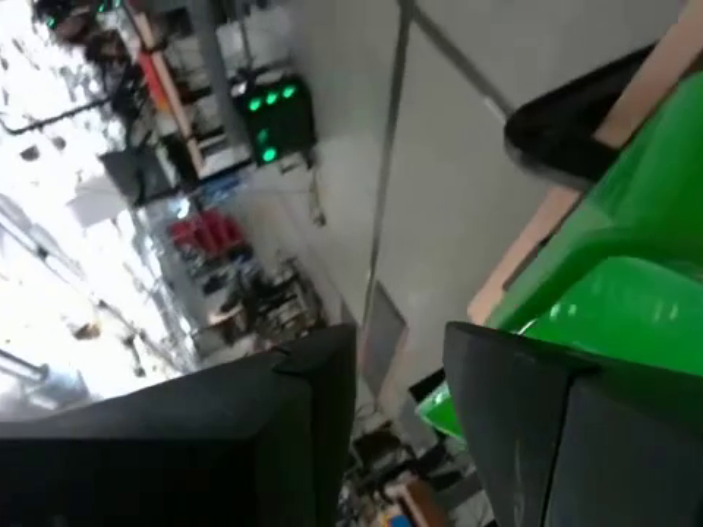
Q1. distance from camera to the surface at <645, 70>?
A1. ~174 mm.

Q2. distance from camera to the surface at <475, 393>?
A2. ~91 mm.

Q3. distance from camera to the surface at <128, 494>?
A3. ~38 mm.

Q4. distance from camera to the surface at <240, 300>?
A4. ~4387 mm.

Q5. distance from camera to the surface at <308, 135>?
A5. ~3142 mm.

